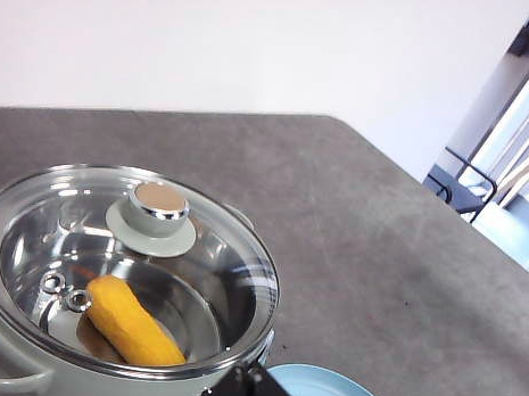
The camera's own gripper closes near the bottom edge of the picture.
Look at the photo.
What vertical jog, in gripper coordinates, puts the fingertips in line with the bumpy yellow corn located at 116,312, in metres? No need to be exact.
0.11 m down
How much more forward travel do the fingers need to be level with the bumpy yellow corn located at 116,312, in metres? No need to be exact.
0.28 m
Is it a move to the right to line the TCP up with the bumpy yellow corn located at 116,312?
no
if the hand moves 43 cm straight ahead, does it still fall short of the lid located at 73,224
no
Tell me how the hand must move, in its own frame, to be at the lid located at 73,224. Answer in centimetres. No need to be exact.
16 cm to the left, 5 cm down, 34 cm forward
